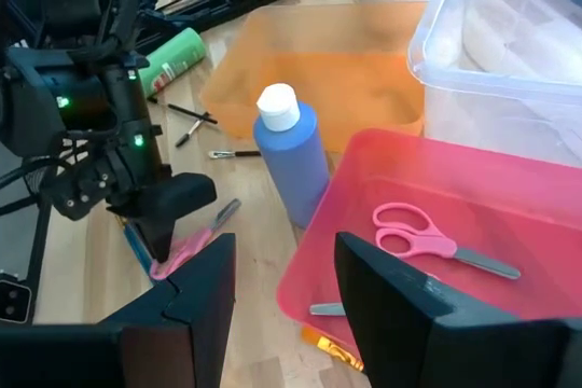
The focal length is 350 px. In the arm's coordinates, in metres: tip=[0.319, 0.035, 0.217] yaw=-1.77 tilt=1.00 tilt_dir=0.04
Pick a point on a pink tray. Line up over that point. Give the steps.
Pink tray: pixel (520, 210)
Where the gripper would land: (366, 363)
Offset right in the image: about 0.152 m
Offset up in the image: about 0.116 m
Image right, in the arm's axes = (cos(yaw), sin(yaw)) = (cos(-1.77), sin(-1.77)) = (-0.198, -0.980)
Image up, in the arm's axes = (-sin(yaw), cos(yaw)) = (0.980, -0.198)
Move = offset right * image right + offset up * image up = 0.152 * (-0.198, -0.980) + 0.116 * (0.980, -0.198) = (0.084, -0.172) m
New position = tip + move = (0.319, 0.035) + (0.084, -0.172) = (0.403, -0.137) m
Length of the move = sqrt(0.084^2 + (-0.172)^2) = 0.191 m
Already lined up (within 0.02 m)? 0.191 >= 0.02, so no
